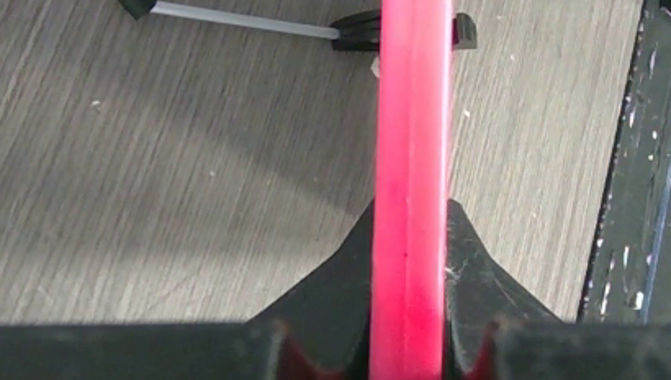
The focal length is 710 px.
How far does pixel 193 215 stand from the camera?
0.30 metres

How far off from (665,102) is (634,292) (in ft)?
0.45

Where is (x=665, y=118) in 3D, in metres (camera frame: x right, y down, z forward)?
(0.235, -0.050, 0.478)

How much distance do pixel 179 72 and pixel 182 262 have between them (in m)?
0.08

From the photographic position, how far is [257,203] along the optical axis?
1.018ft

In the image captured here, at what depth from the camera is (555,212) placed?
0.42m

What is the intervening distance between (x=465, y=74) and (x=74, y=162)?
0.661 ft

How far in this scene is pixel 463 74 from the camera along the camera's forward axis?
1.225 feet

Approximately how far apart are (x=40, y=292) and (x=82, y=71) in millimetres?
80

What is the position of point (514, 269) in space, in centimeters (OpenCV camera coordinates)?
(10.2, 4.5, 39.8)

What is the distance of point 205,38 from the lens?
295 millimetres

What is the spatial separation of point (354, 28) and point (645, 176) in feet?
0.83

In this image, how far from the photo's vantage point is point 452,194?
14.59 inches

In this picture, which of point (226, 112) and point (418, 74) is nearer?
point (418, 74)

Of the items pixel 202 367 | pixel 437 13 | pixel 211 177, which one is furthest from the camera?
pixel 211 177

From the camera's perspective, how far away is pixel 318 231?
0.33m

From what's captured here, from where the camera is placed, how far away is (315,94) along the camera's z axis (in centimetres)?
32.4

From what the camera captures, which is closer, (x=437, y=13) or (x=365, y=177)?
(x=437, y=13)

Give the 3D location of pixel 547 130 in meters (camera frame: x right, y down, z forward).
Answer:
(0.127, -0.036, 0.411)

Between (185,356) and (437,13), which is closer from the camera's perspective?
(185,356)

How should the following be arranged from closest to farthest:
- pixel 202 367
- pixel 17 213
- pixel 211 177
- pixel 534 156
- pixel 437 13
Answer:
pixel 202 367 → pixel 437 13 → pixel 17 213 → pixel 211 177 → pixel 534 156

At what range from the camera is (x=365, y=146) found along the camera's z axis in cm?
34.0

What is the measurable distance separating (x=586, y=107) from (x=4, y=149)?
1.065ft
